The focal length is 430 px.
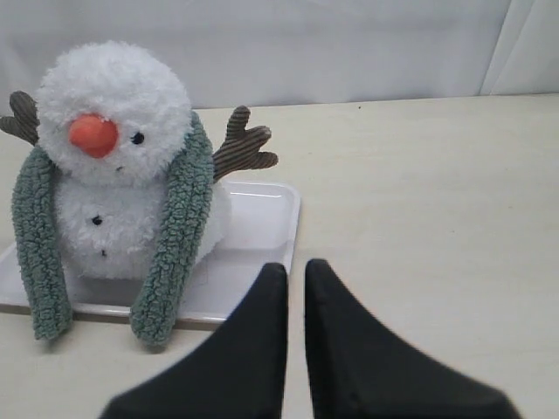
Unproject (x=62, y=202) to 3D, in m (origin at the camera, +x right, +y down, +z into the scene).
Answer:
(-0.162, 0.007, 0.325)

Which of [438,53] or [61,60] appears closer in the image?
[61,60]

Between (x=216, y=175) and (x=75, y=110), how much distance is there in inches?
4.44

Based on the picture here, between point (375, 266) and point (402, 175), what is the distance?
16.7 cm

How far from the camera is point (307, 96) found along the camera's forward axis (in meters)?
0.716

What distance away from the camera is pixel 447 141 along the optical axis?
593 mm

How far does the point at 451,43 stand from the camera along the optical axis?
26.56 inches

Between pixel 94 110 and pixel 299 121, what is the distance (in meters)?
0.411

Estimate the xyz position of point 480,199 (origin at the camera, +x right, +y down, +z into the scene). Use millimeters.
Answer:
(223, 8, 477)

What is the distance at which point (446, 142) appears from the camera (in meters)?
0.590

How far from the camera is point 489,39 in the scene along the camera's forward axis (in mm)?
675

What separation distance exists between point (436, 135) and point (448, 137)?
1.6 centimetres

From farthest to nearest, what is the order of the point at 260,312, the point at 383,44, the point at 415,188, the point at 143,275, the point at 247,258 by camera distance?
the point at 383,44
the point at 415,188
the point at 247,258
the point at 143,275
the point at 260,312

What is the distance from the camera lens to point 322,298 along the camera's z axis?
0.092m

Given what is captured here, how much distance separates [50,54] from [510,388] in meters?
0.706

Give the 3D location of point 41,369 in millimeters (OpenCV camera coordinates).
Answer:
(-169, 127, 310)

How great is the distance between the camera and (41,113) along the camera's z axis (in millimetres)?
297

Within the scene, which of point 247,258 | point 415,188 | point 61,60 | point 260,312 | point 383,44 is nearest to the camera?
point 260,312

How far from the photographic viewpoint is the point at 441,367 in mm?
65

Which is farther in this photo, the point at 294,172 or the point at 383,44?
the point at 383,44

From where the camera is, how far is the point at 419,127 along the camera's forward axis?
0.633 metres

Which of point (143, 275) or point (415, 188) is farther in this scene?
point (415, 188)

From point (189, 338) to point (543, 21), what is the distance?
2.224 ft
